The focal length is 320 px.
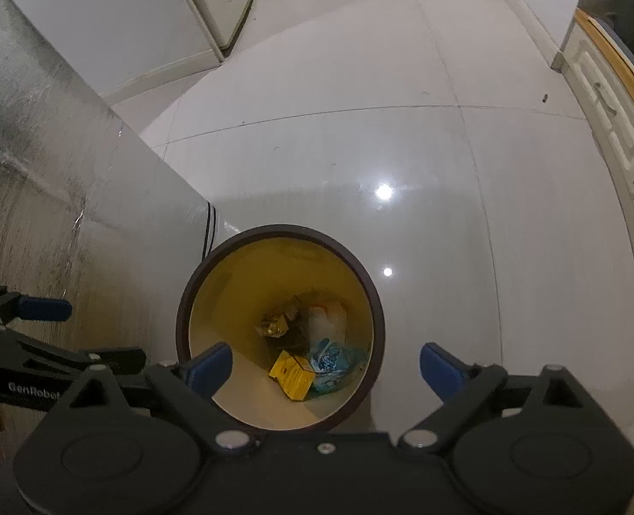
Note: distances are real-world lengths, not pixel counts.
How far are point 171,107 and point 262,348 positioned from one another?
2.656 ft

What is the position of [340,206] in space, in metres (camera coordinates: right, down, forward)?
(0.049, -0.105, 0.655)

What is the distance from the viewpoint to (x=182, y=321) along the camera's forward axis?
36.7cm

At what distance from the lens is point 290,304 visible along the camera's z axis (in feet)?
1.939

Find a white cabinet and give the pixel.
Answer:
(626,135)

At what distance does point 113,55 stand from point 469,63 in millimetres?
1118

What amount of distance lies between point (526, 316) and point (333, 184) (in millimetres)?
481

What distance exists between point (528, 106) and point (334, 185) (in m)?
0.573

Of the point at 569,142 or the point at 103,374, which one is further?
the point at 569,142

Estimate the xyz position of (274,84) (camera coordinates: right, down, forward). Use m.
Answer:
(-0.123, -0.486, 0.805)

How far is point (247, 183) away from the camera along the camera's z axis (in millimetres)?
718

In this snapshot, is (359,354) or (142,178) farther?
(359,354)

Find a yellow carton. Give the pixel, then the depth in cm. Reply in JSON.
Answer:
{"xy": [291, 374], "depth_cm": 49.6}

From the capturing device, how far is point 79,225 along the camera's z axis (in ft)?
1.032

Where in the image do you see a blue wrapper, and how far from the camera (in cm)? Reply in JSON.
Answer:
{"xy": [333, 363], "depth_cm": 49.5}

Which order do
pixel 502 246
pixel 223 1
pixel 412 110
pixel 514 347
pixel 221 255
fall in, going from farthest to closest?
1. pixel 223 1
2. pixel 412 110
3. pixel 502 246
4. pixel 514 347
5. pixel 221 255

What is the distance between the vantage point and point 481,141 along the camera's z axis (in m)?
0.638

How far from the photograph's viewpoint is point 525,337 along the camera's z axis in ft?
1.663

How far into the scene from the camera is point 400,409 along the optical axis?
0.521 metres

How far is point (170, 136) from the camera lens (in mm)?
830
